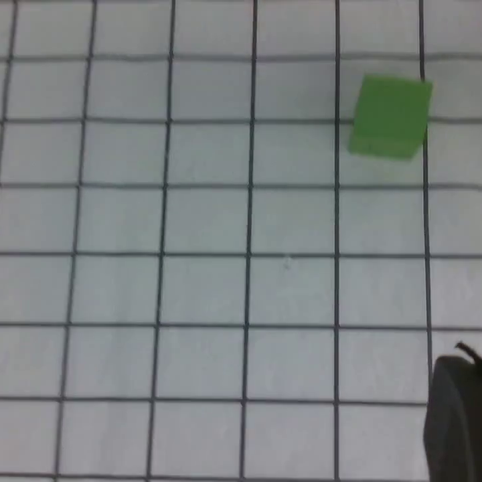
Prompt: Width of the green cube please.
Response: about 36 mm

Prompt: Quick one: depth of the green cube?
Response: about 313 mm

